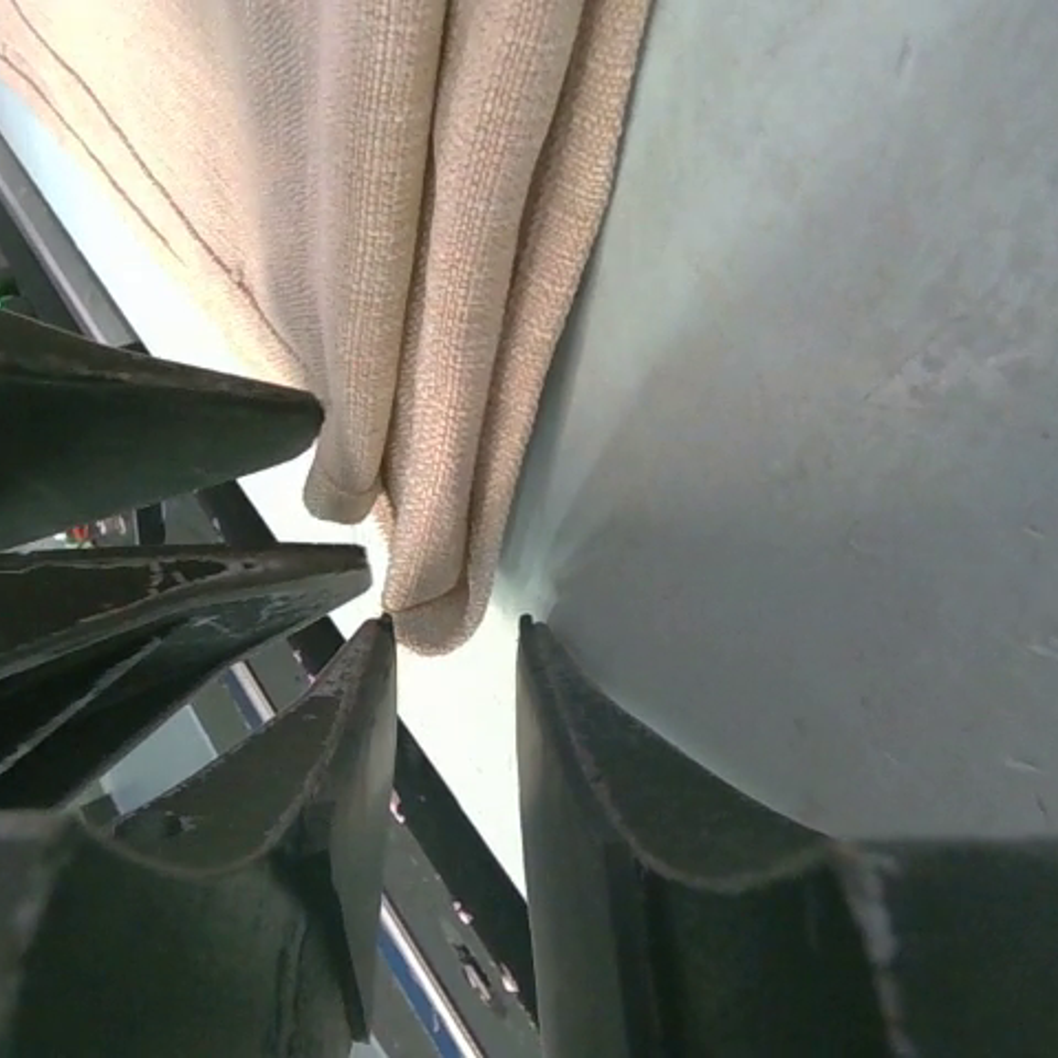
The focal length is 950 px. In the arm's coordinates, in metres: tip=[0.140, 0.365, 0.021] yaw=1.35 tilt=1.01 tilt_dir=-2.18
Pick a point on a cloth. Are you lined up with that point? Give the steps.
Cloth: at (344, 148)
Where the gripper would land if lowered vertically: (456, 637)
Error right in the picture ~ -0.014 m
Error up in the picture ~ 0.072 m
Picture right, in the arm's axes = (cos(yaw), sin(yaw)) = (cos(1.35), sin(1.35)) = (0.219, 0.976)
Picture up, in the arm's axes = (-sin(yaw), cos(yaw)) = (-0.976, 0.219)
Move = error right * picture right + error up * picture up = -0.014 * (0.219, 0.976) + 0.072 * (-0.976, 0.219) = (-0.073, 0.002) m
New position = tip + move = (0.140, 0.365) + (-0.073, 0.002) = (0.067, 0.367) m
Length of the move = sqrt((-0.073)**2 + 0.002**2) = 0.073 m
Lined up (within 0.02 m)? 0.073 >= 0.02, so no
